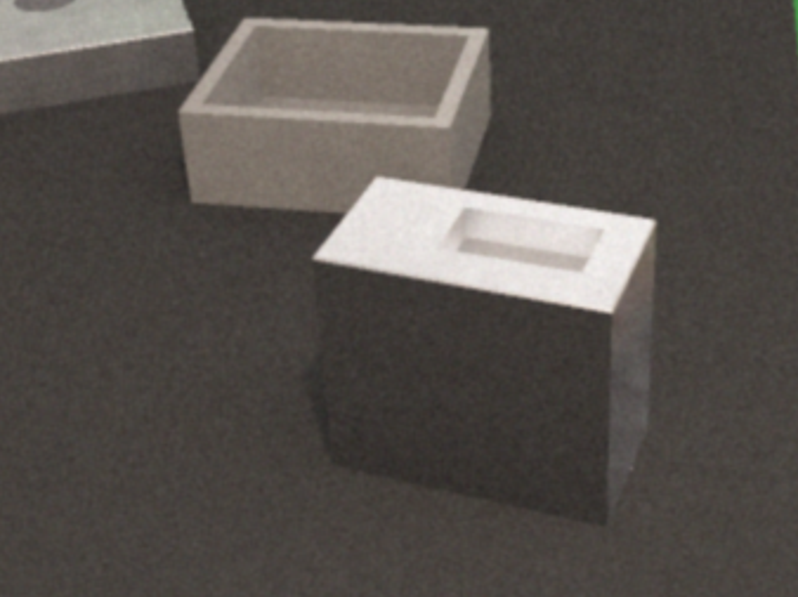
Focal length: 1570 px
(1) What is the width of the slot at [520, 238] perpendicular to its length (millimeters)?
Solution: 18mm.
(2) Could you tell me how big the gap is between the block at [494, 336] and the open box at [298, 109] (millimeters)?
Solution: 76mm.
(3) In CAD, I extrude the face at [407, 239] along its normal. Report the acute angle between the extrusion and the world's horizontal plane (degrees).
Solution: 90°.
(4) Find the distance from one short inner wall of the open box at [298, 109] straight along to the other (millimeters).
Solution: 70mm.
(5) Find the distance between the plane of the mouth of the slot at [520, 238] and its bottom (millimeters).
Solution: 8mm.
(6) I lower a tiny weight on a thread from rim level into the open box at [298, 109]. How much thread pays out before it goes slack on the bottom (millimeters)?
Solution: 26mm.
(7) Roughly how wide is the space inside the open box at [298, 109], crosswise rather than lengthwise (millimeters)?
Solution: 55mm.
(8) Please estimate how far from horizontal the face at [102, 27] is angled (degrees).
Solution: 0°.
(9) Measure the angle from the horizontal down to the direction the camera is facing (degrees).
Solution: 35°.
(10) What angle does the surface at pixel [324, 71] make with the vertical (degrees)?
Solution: 0°.
